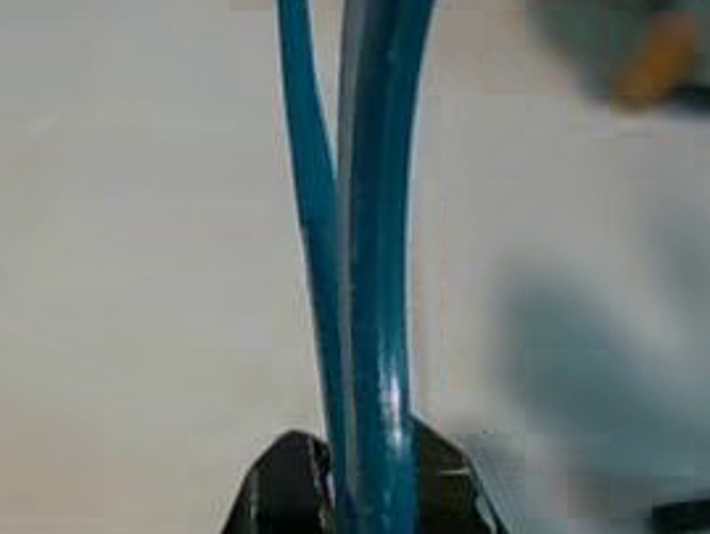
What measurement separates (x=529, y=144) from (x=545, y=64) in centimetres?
8.4

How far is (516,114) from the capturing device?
958 millimetres

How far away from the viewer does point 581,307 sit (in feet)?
3.036

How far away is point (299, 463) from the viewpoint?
8.9cm

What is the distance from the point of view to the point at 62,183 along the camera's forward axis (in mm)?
789

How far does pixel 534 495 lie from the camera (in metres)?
0.849

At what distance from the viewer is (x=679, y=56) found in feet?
3.079

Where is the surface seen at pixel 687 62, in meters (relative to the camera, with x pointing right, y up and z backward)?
(0.279, 0.172, -0.934)

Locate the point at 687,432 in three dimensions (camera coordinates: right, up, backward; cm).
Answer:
(28.2, -14.2, -93.0)

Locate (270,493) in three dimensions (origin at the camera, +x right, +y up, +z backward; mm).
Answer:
(-7, -18, -84)

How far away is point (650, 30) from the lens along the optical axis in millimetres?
1056

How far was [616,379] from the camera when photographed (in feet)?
3.009

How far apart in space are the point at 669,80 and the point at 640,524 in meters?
0.388

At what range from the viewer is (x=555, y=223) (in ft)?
3.098

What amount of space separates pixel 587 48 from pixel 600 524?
1.426 feet
